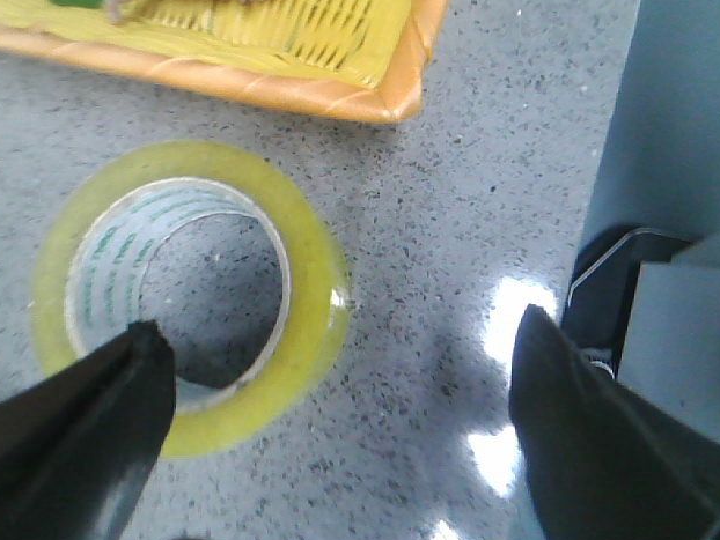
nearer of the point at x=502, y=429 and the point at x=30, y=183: the point at x=502, y=429
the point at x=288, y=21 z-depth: 25.0cm
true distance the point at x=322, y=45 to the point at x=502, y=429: 17.8cm
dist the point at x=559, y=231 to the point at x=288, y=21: 15.0cm
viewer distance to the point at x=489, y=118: 24.5cm
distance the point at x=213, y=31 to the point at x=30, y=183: 11.1cm
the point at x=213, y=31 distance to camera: 25.2cm
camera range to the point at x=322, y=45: 24.6cm
